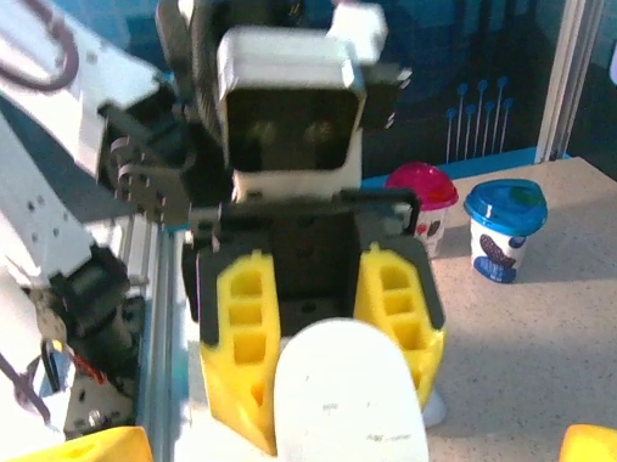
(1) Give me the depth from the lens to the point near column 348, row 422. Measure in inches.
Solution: 5.0 inches
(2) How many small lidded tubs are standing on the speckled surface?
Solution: Two tubs
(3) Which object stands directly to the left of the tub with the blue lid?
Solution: A tub with a pinkish-red lid stands directly to its left.
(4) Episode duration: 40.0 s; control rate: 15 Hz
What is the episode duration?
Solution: The episode duration is 40.0 s.
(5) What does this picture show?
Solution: A robot gripper with yellow fingers holds a white rounded object over a speckled tabletop, with two small lidded tubs in the background.
